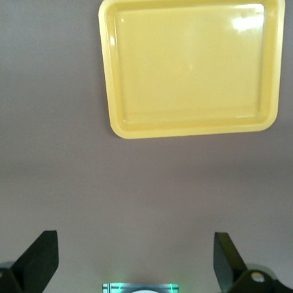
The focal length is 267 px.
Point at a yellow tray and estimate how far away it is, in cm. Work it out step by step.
Location: (192, 59)
Edges: (104, 67), (281, 56)
Span in the image = sqrt((281 - 104)^2 + (67 - 56)^2) = 177 px
Real span: about 33.3 cm
Distance from the camera = focal length * real span / span in the image = 267 * 33.3 / 177 = 50.2 cm
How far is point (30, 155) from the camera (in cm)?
57.0
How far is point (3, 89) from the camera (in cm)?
52.9
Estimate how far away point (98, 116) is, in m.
0.55
